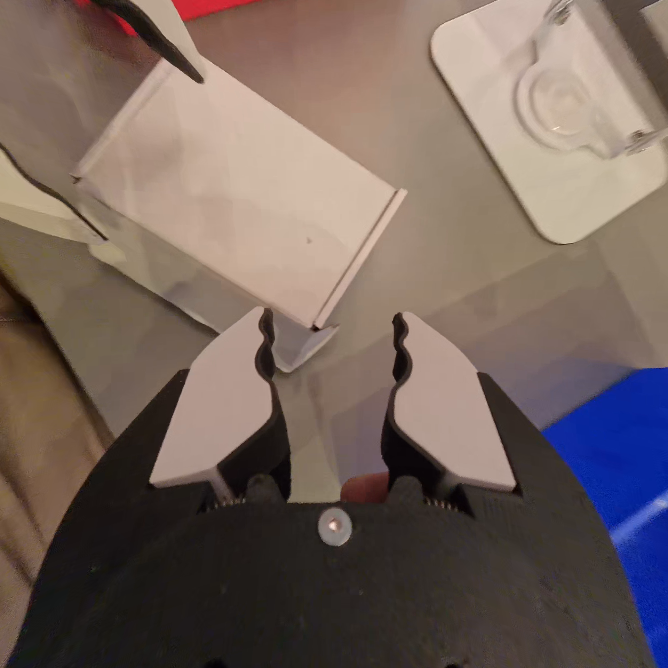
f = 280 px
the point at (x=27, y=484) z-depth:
18.6 centimeters
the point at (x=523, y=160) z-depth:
25.1 centimeters
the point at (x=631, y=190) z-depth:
26.4 centimeters
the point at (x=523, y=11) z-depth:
26.4 centimeters
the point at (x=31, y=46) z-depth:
20.1 centimeters
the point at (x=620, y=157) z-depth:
26.3 centimeters
